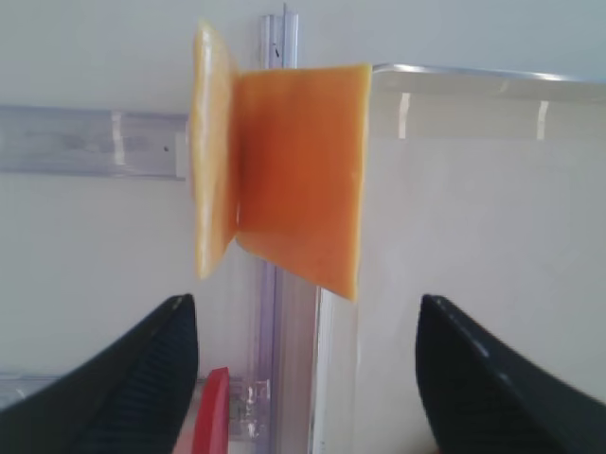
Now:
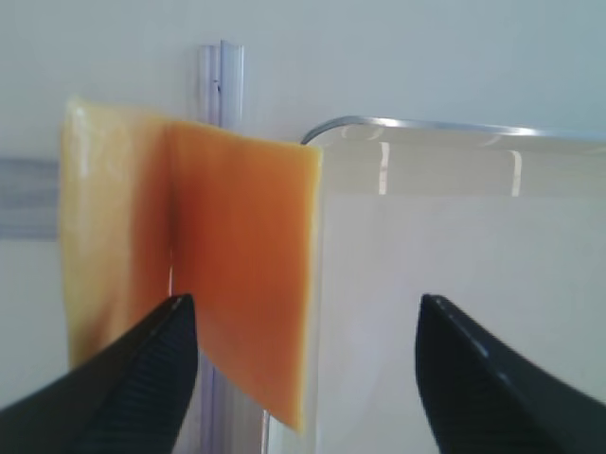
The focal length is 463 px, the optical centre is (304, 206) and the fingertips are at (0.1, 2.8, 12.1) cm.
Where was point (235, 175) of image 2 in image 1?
[299, 102]
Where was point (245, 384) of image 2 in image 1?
[305, 270]
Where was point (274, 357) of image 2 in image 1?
[331, 241]
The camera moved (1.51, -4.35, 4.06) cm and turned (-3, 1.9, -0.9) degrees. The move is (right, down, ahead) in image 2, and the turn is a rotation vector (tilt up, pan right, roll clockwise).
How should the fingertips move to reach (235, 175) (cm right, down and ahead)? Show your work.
Match in image 1: (299, 102)
Lens distortion: small
Corrected for the turn = (299, 102) rotated by (3, -1.9, 0.9) degrees = (285, 76)
Disparity in y = 76 − 175 = -99 px
Pixels from centre = 76 − 206 = -130 px
Depth = (focal length × move down − pixels from centre × move ahead) ÷ disparity = (463 × (-4.35) − (-130) × 4.06) ÷ (-99) = (-2014.05 − (-527.8)) ÷ (-99) = -1486.25 ÷ (-99) = 15.0 cm
Right of the camera = (x − centre x) × depth ÷ focal length = (235 − 304) × 15.0 ÷ 463 = -2.2 cm
Down from the camera = (y − centre y) × depth ÷ focal length = (175 − 206) × 15.0 ÷ 463 = -1.0 cm
From the fingertips = (right, down, depth) − fingertips = (-2.2, -1.0, 15.0) − (0.1, 2.8, 12.1) = (-2.3, -3.8, 2.9) cm
If I closed now, would that point be between the fingertips? no
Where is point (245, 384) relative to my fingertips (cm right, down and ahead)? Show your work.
Match in image 1: (305, 270)
Lens distortion: small
Corrected for the turn = (305, 270) rotated by (3, -1.9, 0.9) degrees = (289, 245)
Disparity in y = 245 − 384 = -139 px
Pixels from centre = 245 − 206 = 39 px
Depth = (focal length × move down − pixels from centre × move ahead) ÷ disparity = (463 × (-4.35) − 39 × 4.06) ÷ (-139) = (-2014.05 − 158.34) ÷ (-139) = -2172.39 ÷ (-139) = 15.6 cm
Right of the camera = (x − centre x) × depth ÷ focal length = (245 − 304) × 15.6 ÷ 463 = -2.0 cm
Down from the camera = (y − centre y) × depth ÷ focal length = (384 − 206) × 15.6 ÷ 463 = 6.0 cm
From the fingertips = (right, down, depth) − fingertips = (-2.0, 6.0, 15.6) − (0.1, 2.8, 12.1) = (-2.1, 3.2, 3.5) cm
If I closed now, would that point be between the fingertips? no
